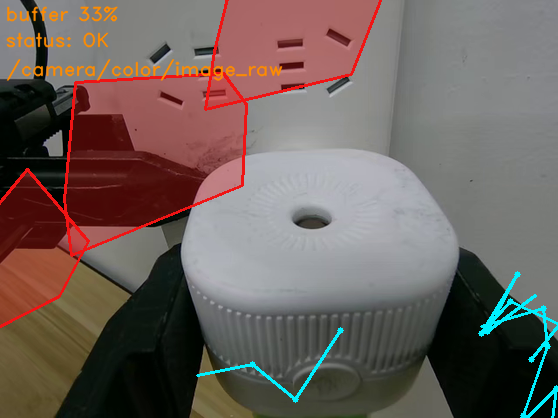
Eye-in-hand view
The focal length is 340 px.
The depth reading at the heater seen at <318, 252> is 0.06 meters.
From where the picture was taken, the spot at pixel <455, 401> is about 0.07 meters away.
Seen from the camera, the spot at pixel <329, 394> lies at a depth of 0.07 meters.
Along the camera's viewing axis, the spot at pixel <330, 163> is 0.09 meters out.
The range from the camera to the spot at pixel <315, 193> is 0.08 meters.
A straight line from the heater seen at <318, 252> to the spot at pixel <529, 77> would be 0.18 meters long.
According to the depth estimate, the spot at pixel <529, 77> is 0.17 meters from the camera.
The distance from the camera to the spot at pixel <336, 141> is 0.10 meters.
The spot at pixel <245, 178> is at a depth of 0.09 meters.
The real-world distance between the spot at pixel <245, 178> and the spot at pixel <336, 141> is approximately 0.03 meters.
